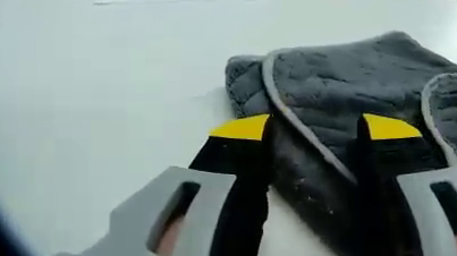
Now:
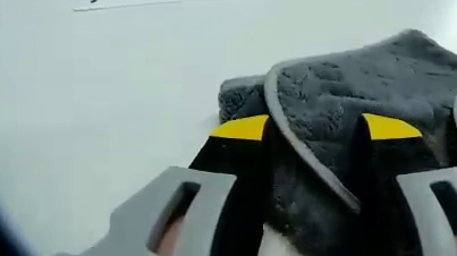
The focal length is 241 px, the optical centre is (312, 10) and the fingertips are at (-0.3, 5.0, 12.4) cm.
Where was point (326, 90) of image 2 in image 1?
[314, 73]
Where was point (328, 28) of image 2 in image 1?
[324, 30]
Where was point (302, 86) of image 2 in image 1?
[293, 68]
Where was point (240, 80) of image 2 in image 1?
[244, 57]
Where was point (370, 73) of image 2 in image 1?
[354, 64]
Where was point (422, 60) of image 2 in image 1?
[404, 58]
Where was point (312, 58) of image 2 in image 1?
[305, 48]
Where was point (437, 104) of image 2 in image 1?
[409, 90]
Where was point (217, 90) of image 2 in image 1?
[224, 65]
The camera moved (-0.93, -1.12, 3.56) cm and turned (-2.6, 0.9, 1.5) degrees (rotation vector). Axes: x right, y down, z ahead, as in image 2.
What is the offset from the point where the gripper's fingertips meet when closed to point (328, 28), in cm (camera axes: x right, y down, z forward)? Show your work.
Match in image 1: (324, 30)
Lens distortion: small
Corrected for the turn = (324, 30) rotated by (2.6, -0.9, -1.5) degrees = (321, 19)
Parallax in y = 19 - 28 = -9 px, too small to triangulate
Depth by eye: about 30.2 cm
Right of the camera = (x - centre x) * depth / focal length = (328 - 312) * 30.2 / 241 = 2.0 cm
Down from the camera = (y - centre y) * depth / focal length = (28 - 10) * 30.2 / 241 = 2.3 cm
Offset = (right, down, depth) - fingertips = (2.0, 2.3, 30.2) - (-0.3, 5.0, 12.4) = (2.3, -2.7, 17.8) cm
Would closing now pinch that exact spot? no
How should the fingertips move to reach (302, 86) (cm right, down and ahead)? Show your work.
Match in image 1: (293, 68)
Lens distortion: small
Corrected for the turn = (293, 68) rotated by (2.6, -0.9, -1.5) degrees = (291, 57)
Parallax in y = 57 - 86 = -29 px
Pixels from centre = 57 - 10 = 47 px
Depth = (focal length * move down - pixels from centre * move ahead) / parallax = (241 * (-1.12) - 47 * 3.56) / (-29) = (-269.92 - 167.32) / (-29) = -437.24 / (-29) = 15.1 cm
Right of the camera: about -0.7 cm
Down from the camera: about 4.9 cm
Offset = (right, down, depth) - fingertips = (-0.7, 4.9, 15.1) - (-0.3, 5.0, 12.4) = (-0.4, -0.1, 2.7) cm
Would closing now pinch that exact spot? no
